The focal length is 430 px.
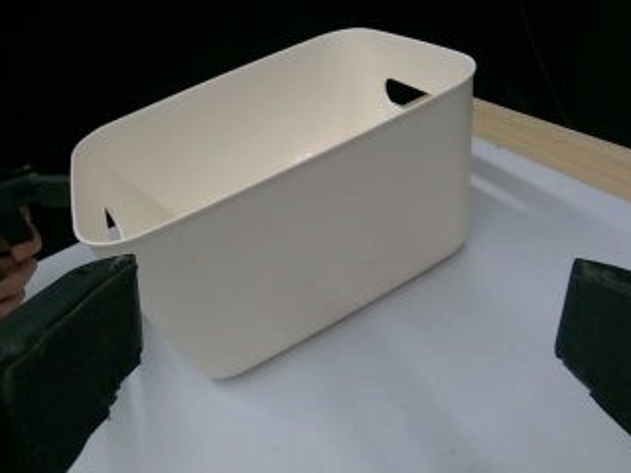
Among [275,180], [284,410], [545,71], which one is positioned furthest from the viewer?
[545,71]

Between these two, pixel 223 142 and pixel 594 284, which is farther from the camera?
pixel 223 142

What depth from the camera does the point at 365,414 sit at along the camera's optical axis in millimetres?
267

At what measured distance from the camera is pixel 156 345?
34.8 centimetres

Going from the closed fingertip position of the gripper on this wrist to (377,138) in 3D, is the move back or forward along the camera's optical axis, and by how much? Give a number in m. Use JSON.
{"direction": "forward", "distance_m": 0.125}

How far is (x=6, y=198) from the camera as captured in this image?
310 millimetres

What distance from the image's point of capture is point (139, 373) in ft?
1.086

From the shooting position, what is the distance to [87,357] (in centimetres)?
6.9

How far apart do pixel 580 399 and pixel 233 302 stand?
0.677 ft

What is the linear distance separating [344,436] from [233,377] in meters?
0.093

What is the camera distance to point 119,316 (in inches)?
3.09

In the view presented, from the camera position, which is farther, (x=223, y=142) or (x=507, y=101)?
(x=507, y=101)

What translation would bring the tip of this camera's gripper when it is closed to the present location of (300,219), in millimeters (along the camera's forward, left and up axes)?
(132, 15, 16)

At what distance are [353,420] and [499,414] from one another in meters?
0.085

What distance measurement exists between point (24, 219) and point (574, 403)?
0.401 metres

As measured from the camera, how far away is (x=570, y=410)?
0.241m

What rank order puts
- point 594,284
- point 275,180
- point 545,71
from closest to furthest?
1. point 594,284
2. point 275,180
3. point 545,71

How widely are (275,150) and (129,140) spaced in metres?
0.133

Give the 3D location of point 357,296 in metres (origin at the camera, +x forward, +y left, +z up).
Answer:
(0.308, -0.030, -0.043)

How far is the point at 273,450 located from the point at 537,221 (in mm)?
267

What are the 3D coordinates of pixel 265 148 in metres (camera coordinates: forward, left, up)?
(0.410, 0.048, 0.084)

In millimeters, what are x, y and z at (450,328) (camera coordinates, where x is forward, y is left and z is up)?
(298, -93, -63)

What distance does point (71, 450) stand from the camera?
0.218ft

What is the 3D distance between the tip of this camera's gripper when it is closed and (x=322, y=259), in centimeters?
15.8

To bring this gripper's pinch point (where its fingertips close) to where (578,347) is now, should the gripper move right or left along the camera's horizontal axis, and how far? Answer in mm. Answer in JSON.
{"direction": "right", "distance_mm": 40}

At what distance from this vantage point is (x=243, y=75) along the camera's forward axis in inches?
14.55
